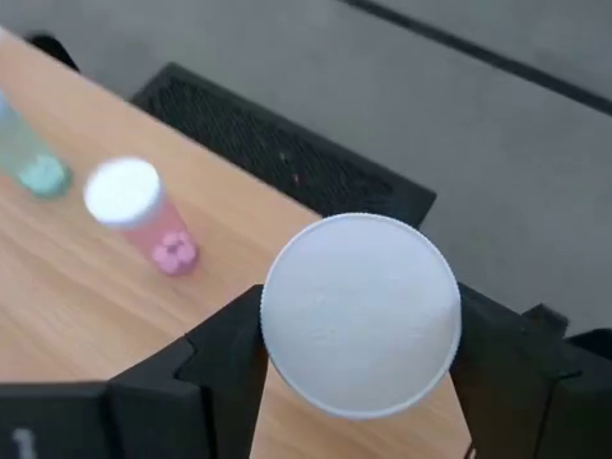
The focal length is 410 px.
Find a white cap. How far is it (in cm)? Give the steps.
Position in the image: (361, 313)
Edge pixels: (360, 213), (360, 418)
Apparent span = 418 − 213 = 205 px
Real span ≈ 4.4 cm
Depth = focal length × real span ÷ apparent span = 410 × 4.4 ÷ 205 = 8.8 cm
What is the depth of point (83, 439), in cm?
3.5
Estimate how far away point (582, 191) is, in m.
1.109
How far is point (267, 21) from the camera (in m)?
1.390
